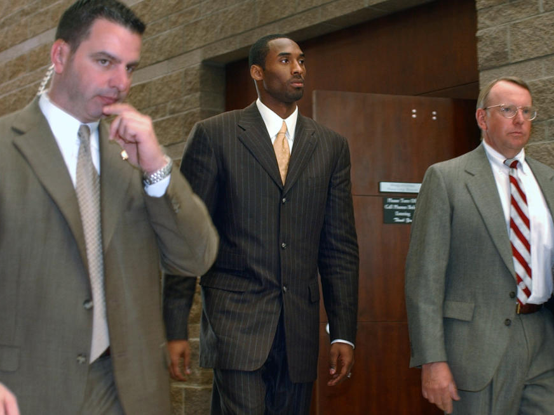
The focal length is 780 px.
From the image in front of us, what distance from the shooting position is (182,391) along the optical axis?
5750 mm

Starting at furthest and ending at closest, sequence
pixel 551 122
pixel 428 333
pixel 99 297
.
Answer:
pixel 551 122 → pixel 428 333 → pixel 99 297

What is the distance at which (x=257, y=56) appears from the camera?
11.1 ft

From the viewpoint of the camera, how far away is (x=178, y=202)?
75.2 inches

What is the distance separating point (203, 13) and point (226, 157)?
10.4 feet

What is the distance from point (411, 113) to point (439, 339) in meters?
1.84

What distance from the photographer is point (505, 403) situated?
2728 mm

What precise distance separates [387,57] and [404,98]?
2.31 feet

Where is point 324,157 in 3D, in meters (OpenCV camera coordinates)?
(0.20, -0.21, 3.18)

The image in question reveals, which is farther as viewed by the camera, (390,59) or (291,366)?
(390,59)

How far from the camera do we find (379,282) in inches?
166

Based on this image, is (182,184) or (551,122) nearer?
(182,184)

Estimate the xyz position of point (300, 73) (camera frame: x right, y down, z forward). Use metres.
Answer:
(0.10, -0.56, 3.28)

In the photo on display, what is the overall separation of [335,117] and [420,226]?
140cm

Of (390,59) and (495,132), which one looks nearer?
(495,132)

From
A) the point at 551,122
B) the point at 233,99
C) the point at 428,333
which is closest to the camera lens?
the point at 428,333

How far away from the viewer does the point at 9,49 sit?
808cm

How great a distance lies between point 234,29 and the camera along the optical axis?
571 centimetres

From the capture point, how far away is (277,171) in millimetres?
3069

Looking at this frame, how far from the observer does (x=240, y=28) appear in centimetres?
566

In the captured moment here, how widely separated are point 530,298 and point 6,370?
1.85 metres

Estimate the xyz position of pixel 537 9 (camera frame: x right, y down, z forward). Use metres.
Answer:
(1.31, -0.99, 3.91)

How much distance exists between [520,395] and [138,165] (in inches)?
65.0
